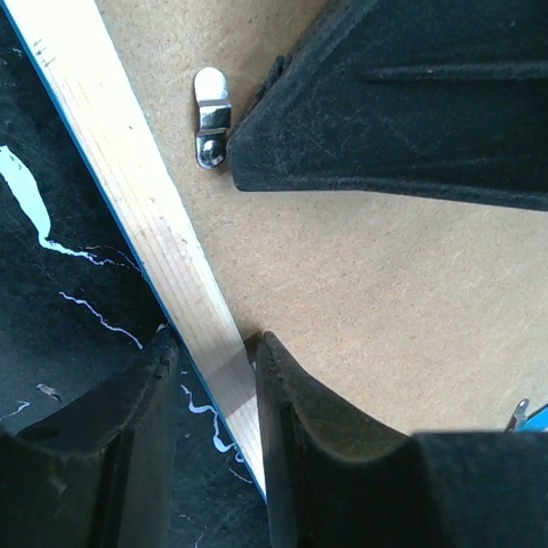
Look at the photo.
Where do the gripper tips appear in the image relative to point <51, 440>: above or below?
above
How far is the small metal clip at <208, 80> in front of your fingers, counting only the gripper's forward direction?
0.9 inches
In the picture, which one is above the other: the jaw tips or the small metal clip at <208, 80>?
the small metal clip at <208, 80>
